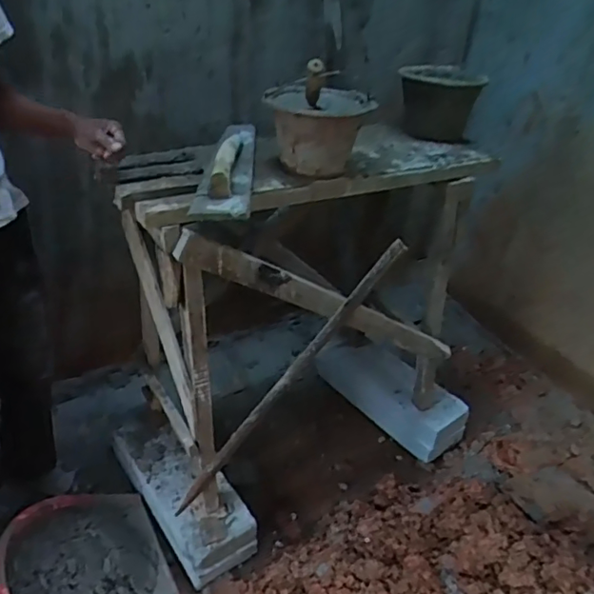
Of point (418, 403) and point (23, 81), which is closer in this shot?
point (23, 81)

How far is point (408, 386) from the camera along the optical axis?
200.3 cm

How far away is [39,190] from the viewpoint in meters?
1.580

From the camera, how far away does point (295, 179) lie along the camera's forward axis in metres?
1.272

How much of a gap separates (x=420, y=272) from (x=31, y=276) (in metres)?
1.157

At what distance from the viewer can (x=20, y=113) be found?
1.236m

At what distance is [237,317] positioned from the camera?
90.37 inches

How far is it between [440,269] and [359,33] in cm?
88.5

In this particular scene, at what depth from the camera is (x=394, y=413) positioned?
6.453 ft

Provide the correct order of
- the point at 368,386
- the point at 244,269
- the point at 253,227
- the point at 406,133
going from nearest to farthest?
the point at 244,269, the point at 406,133, the point at 253,227, the point at 368,386

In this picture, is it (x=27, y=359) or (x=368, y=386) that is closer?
(x=27, y=359)

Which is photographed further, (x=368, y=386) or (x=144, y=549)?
(x=368, y=386)

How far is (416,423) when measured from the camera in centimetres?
189.9

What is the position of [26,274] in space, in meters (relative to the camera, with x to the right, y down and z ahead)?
(-0.646, -0.053, 1.357)

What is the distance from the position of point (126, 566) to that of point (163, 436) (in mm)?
398

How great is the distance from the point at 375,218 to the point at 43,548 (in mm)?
1369

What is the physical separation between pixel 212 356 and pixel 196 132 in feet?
2.866

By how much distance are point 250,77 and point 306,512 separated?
52.49 inches

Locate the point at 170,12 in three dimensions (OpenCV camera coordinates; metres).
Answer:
(-0.350, -0.789, 1.580)

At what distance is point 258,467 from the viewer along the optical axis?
1860mm

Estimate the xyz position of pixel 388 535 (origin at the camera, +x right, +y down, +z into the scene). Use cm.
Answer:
(23.0, 59.8, 142.7)

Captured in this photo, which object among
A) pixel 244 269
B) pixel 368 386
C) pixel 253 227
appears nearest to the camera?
pixel 244 269

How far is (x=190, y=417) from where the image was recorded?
1378 mm
